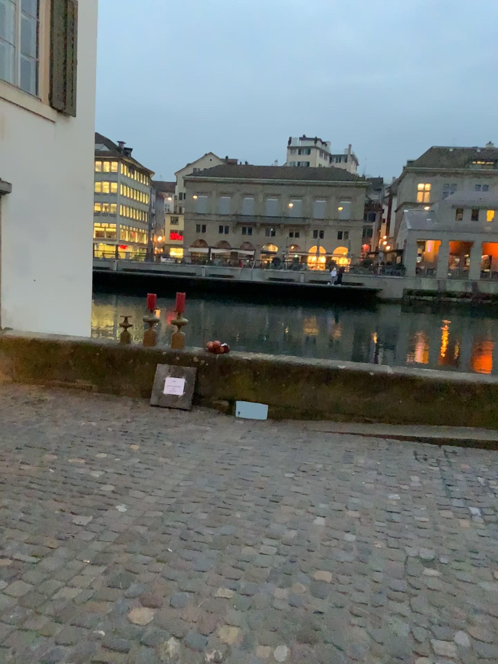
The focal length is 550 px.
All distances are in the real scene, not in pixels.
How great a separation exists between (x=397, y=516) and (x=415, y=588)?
813mm

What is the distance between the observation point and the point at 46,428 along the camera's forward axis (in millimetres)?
4672

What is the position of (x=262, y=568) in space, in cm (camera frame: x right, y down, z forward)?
(7, 114, 258)

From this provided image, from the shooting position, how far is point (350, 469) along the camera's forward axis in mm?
4109

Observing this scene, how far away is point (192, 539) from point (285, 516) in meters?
0.62

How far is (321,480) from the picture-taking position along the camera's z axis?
3.85 metres

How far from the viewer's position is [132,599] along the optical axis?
225 centimetres

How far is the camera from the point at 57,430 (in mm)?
4609

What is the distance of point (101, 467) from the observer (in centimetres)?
384

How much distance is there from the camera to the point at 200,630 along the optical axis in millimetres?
2076

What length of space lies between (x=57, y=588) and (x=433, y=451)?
139 inches

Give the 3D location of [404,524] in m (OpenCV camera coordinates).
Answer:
(0.90, 1.15, 3.16)

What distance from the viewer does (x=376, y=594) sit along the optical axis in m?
2.41

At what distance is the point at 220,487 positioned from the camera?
359 centimetres

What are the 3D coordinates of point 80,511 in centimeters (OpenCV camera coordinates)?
(-95, 106, 312)
